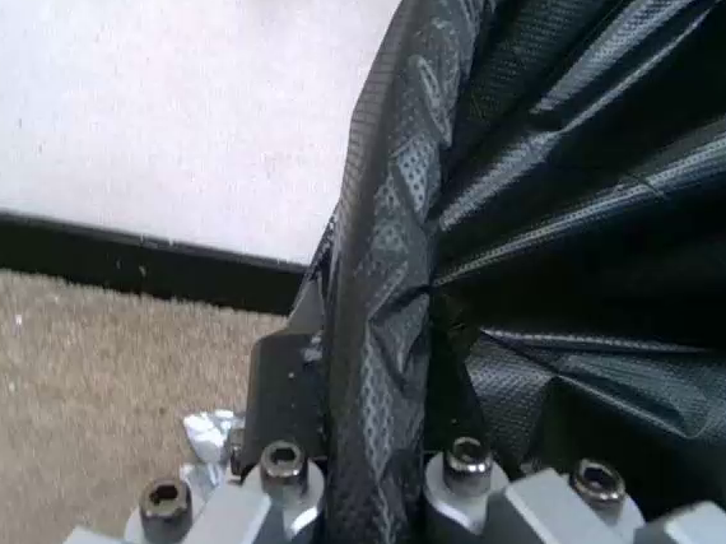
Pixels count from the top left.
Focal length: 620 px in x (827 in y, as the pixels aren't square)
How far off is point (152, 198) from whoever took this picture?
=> 58.9 cm.
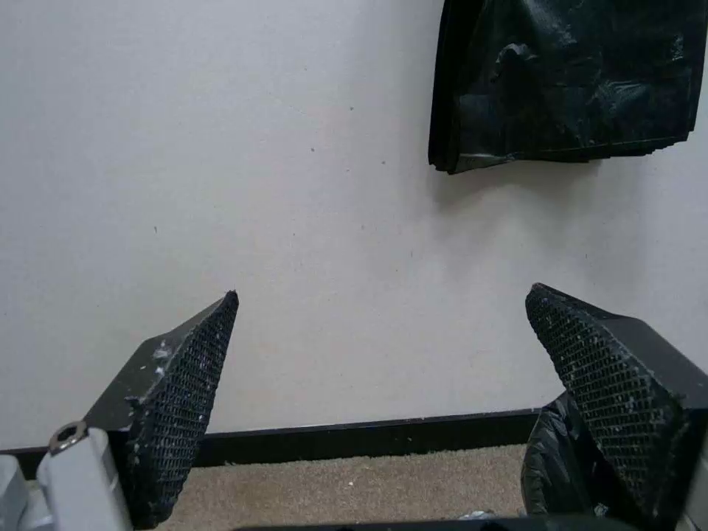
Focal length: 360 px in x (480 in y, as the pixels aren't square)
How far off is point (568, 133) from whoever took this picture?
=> 37.7 cm.
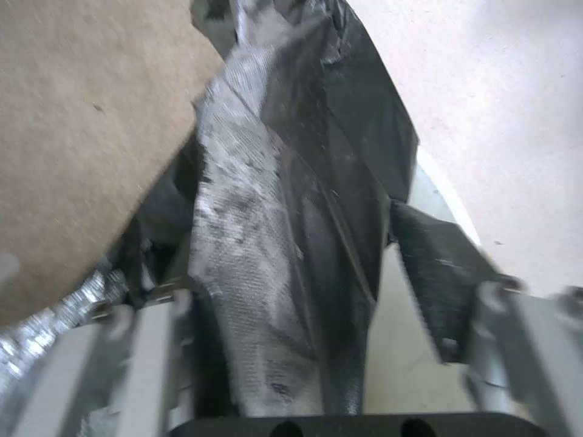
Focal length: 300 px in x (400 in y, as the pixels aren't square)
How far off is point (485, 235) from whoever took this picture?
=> 50.9 cm.
